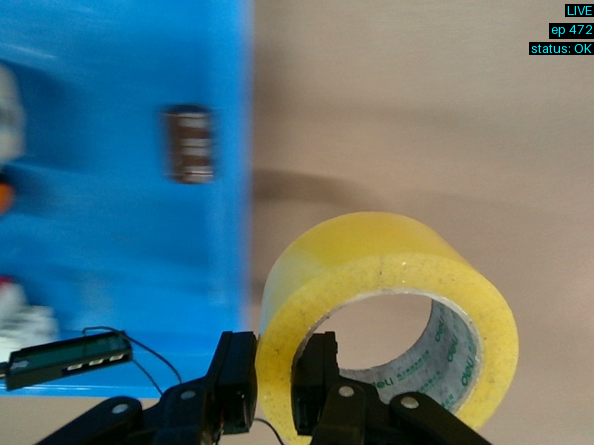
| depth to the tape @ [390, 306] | 30.4 cm |
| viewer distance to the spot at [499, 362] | 12.2 cm |
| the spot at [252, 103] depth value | 22.1 cm |
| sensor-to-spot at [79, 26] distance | 19.8 cm |
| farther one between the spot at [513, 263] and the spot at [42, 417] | the spot at [42, 417] |
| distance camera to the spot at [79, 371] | 23.2 cm |
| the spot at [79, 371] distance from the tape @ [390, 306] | 23.3 cm |
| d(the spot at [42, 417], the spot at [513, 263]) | 46.5 cm |
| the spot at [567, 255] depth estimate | 28.5 cm |
